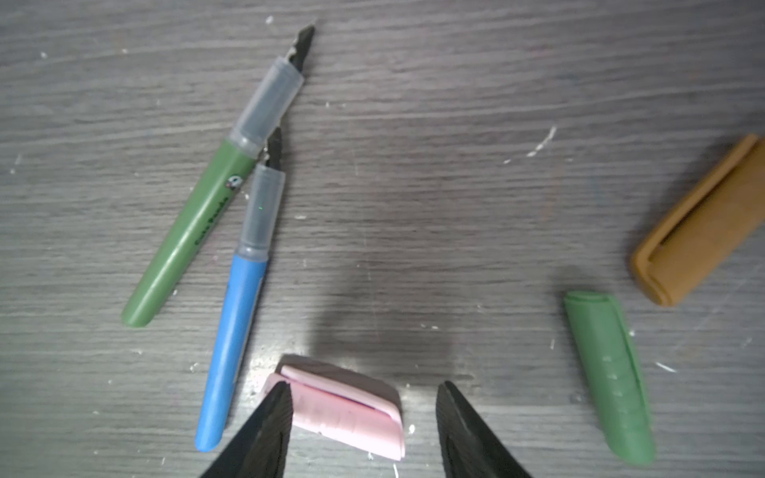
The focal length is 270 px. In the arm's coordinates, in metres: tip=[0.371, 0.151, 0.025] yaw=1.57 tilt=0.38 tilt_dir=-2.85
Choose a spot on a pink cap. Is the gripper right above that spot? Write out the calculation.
Pink cap: at (336, 410)
Where the gripper would land: (373, 373)
Offset right in the picture: about -0.014 m
Offset up in the picture: about -0.011 m
Picture right, in the arm's axes = (cos(yaw), sin(yaw)) = (cos(1.57), sin(1.57)) = (0.001, 1.000)
Picture up, in the arm's axes = (-sin(yaw), cos(yaw)) = (-1.000, 0.001)
Move = offset right * picture right + offset up * picture up = -0.014 * (0.001, 1.000) + (-0.011) * (-1.000, 0.001) = (0.011, -0.014) m
New position = tip + move = (0.371, 0.151) + (0.011, -0.014) = (0.382, 0.137) m
Length of the move = sqrt(0.011^2 + (-0.014)^2) = 0.018 m
Lined up (within 0.02 m)? 0.018 < 0.02, so yes
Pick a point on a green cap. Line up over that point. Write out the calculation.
Green cap: at (596, 317)
Where the gripper would land: (373, 373)
Offset right in the picture: about 0.074 m
Offset up in the picture: about 0.029 m
Picture right, in the arm's axes = (cos(yaw), sin(yaw)) = (cos(1.57), sin(1.57)) = (0.001, 1.000)
Picture up, in the arm's axes = (-sin(yaw), cos(yaw)) = (-1.000, 0.001)
Move = offset right * picture right + offset up * picture up = 0.074 * (0.001, 1.000) + 0.029 * (-1.000, 0.001) = (-0.029, 0.074) m
New position = tip + move = (0.371, 0.151) + (-0.029, 0.074) = (0.342, 0.225) m
Length of the move = sqrt((-0.029)^2 + 0.074^2) = 0.079 m
Already lined up (within 0.02 m)? 0.079 >= 0.02, so no
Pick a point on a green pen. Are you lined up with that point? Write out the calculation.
Green pen: at (232, 165)
Where the gripper would land: (373, 373)
Offset right in the picture: about -0.048 m
Offset up in the picture: about 0.075 m
Picture right, in the arm's axes = (cos(yaw), sin(yaw)) = (cos(1.57), sin(1.57)) = (0.001, 1.000)
Picture up, in the arm's axes = (-sin(yaw), cos(yaw)) = (-1.000, 0.001)
Move = offset right * picture right + offset up * picture up = -0.048 * (0.001, 1.000) + 0.075 * (-1.000, 0.001) = (-0.075, -0.048) m
New position = tip + move = (0.371, 0.151) + (-0.075, -0.048) = (0.296, 0.103) m
Length of the move = sqrt((-0.075)^2 + (-0.048)^2) = 0.089 m
Lined up (within 0.02 m)? 0.089 >= 0.02, so no
